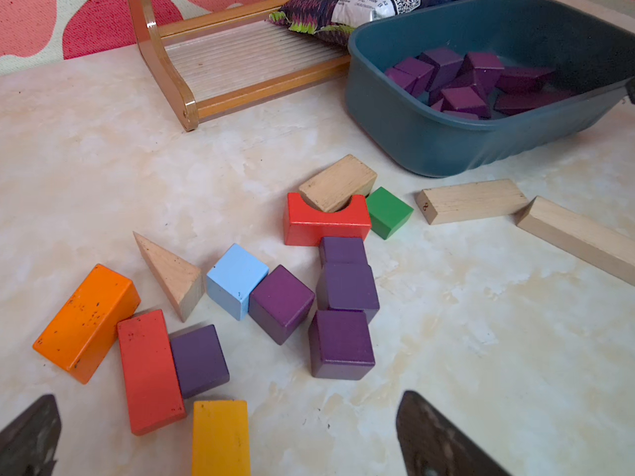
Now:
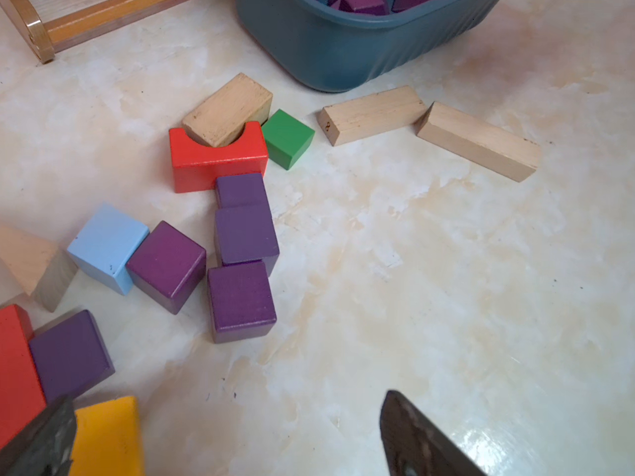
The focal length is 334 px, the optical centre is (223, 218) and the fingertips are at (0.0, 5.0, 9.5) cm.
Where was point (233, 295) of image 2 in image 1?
[337, 335]
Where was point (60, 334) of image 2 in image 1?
[192, 339]
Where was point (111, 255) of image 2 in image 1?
[240, 285]
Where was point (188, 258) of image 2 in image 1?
[301, 298]
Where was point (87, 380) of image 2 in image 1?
[211, 381]
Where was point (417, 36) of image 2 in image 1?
[519, 137]
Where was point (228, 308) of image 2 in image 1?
[332, 346]
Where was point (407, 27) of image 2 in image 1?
[509, 130]
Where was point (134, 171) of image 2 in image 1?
[252, 222]
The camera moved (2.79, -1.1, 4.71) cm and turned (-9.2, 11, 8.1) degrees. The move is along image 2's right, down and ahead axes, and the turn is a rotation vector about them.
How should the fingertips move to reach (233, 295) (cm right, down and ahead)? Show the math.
In image 1: (337, 335)
Lens distortion: small
Without the rotation = (337, 335) rotated by (9.2, -11, -8.1) degrees = (276, 262)
Disparity in x = 276 − 233 = 43 px
Pixels from centre = 276 − 223 = 53 px
Depth = (focal length × move right − pixels from centre × move ahead) ÷ disparity = (334 × 2.79 − 53 × 4.71) ÷ 43 = (931.86 − 249.63) ÷ 43 = 682.23 ÷ 43 = 15.9 cm
Right of the camera ≈ 0.5 cm
Down from the camera ≈ 3.4 cm
Offset = (right, down, depth) − fingertips = (0.5, 3.4, 15.9) − (0.0, 5.0, 9.5) = (0.5, -1.6, 6.4) cm
Between the fingers? no
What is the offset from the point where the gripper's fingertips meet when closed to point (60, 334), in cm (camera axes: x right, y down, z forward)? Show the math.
In image 1: (192, 339)
Lens distortion: small
Without the rotation = (192, 339) rotated by (9.2, -11, -8.1) degrees = (142, 292)
Disparity in x = 142 − 60 = 82 px
Pixels from centre = 142 − 223 = -81 px
Depth = (focal length × move right − pixels from centre × move ahead) ÷ disparity = (334 × 2.79 − (-81) × 4.71) ÷ 82 = (931.86 − (-381.51)) ÷ 82 = 1313.37 ÷ 82 = 16.0 cm
Right of the camera ≈ -7.8 cm
Down from the camera ≈ 5.2 cm
Offset = (right, down, depth) − fingertips = (-7.8, 5.2, 16.0) − (0.0, 5.0, 9.5) = (-7.8, 0.2, 6.5) cm
Between the fingers? no
